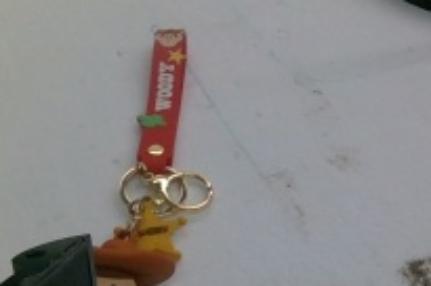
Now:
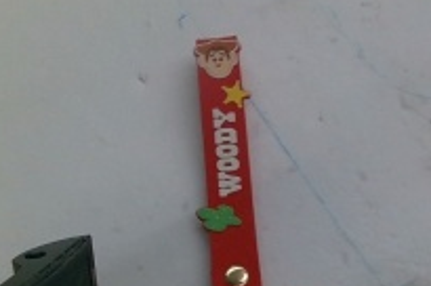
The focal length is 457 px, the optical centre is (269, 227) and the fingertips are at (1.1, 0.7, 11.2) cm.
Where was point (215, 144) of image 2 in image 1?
[158, 81]
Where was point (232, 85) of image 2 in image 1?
[175, 50]
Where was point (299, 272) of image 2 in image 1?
[202, 159]
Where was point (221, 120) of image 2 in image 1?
[164, 69]
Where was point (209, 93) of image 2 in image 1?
[159, 54]
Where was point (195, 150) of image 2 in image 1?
[144, 87]
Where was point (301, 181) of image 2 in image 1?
[215, 113]
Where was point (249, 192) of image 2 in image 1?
[176, 111]
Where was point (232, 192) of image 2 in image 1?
[164, 109]
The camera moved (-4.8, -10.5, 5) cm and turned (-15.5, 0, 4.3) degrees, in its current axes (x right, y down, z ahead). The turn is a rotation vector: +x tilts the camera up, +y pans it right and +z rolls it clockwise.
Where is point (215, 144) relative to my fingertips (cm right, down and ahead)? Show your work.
Same point in image 1: (158, 81)
Lens distortion: small
With the camera's turn undone = (158, 81) rotated by (15.5, 0, -4.3) degrees = (126, -61)
Parallax in y = -61 - 144 = -205 px
Pixels from centre = -61 - 227 = -288 px
Depth = (focal length × move down - pixels from centre × move ahead) / parallax = (457 × (-10.5) - (-288) × 5) / (-205) = (-4798.5 - (-1440)) / (-205) = -3358.5 / (-205) = 16.4 cm
Right of the camera = (x - centre x) × depth / focal length = (215 - 269) × 16.4 / 457 = -1.9 cm
Down from the camera = (y - centre y) × depth / focal length = (144 - 227) × 16.4 / 457 = -3.0 cm
From the fingertips = (right, down, depth) - fingertips = (-1.9, -3.0, 16.4) - (1.1, 0.7, 11.2) = (-3.0, -3.7, 5.2) cm
Between the fingers? no
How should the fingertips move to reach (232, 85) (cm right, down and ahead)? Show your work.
Same point in image 1: (175, 50)
Lens distortion: small
With the camera's turn undone = (175, 50) rotated by (15.5, 0, -4.3) degrees = (140, -104)
Parallax in y = -104 - 85 = -189 px
Pixels from centre = -104 - 227 = -331 px
Depth = (focal length × move down - pixels from centre × move ahead) / parallax = (457 × (-10.5) - (-331) × 5) / (-189) = (-4798.5 - (-1655)) / (-189) = -3143.5 / (-189) = 16.6 cm
Right of the camera = (x - centre x) × depth / focal length = (232 - 269) × 16.6 / 457 = -1.3 cm
Down from the camera = (y - centre y) × depth / focal length = (85 - 227) × 16.6 / 457 = -5.2 cm
From the fingertips = (right, down, depth) - fingertips = (-1.3, -5.2, 16.6) - (1.1, 0.7, 11.2) = (-2.4, -5.9, 5.4) cm
Between the fingers? no
